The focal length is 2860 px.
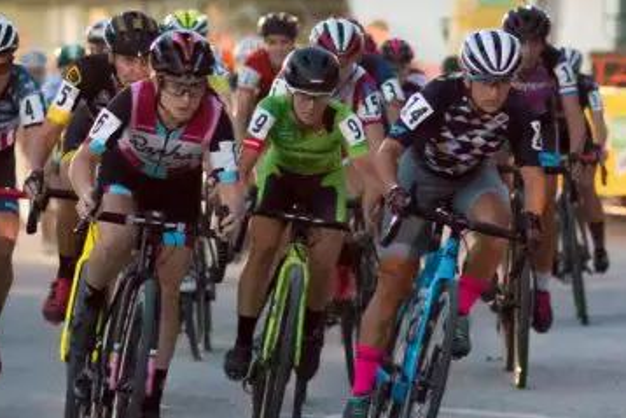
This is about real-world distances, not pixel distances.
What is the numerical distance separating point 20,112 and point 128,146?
207cm

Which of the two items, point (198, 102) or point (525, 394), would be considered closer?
point (198, 102)

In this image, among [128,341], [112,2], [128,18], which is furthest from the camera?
[112,2]

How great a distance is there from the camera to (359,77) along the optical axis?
14.7 meters

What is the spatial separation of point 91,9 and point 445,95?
44.2 meters

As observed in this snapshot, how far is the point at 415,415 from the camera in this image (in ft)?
37.4

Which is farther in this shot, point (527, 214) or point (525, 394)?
point (525, 394)

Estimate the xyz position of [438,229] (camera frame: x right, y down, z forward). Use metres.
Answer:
(0.52, 0.09, 12.00)

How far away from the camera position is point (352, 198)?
14688mm

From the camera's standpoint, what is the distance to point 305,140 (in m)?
13.0

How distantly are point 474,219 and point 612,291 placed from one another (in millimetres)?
8134

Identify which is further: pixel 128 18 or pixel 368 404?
pixel 128 18

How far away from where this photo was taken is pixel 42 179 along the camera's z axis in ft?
40.6

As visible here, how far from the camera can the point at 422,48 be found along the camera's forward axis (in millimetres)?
44379

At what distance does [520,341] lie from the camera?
1446 cm

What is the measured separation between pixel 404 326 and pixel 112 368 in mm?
1230

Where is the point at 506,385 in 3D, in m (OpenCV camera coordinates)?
(0.98, 0.90, 14.54)

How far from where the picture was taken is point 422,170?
1237cm

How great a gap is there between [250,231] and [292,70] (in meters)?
0.98

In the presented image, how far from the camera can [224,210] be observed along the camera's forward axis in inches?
465

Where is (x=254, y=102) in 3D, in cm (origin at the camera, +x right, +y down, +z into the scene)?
(-33, -59, 1593)

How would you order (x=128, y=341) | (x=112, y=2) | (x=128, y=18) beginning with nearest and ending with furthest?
(x=128, y=341) → (x=128, y=18) → (x=112, y=2)

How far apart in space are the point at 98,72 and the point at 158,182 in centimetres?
322
